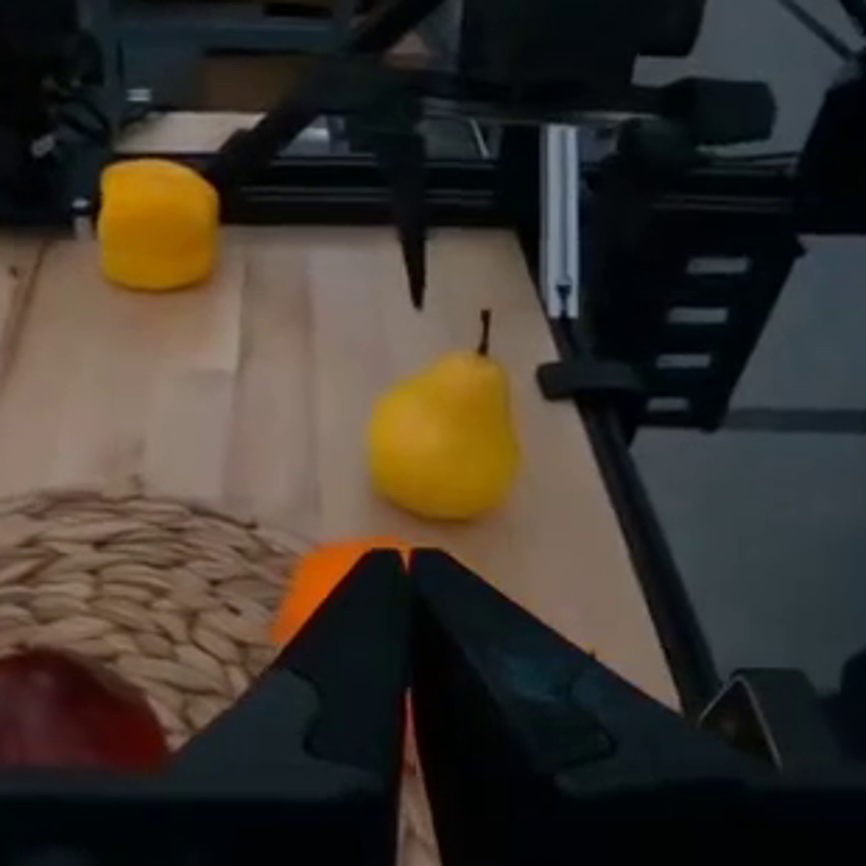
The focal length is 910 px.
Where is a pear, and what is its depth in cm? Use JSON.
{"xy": [442, 442], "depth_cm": 41.6}
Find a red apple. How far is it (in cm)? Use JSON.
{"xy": [43, 710], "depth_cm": 27.8}
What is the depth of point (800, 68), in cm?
309.4
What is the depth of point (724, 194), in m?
0.661
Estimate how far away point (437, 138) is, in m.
0.727
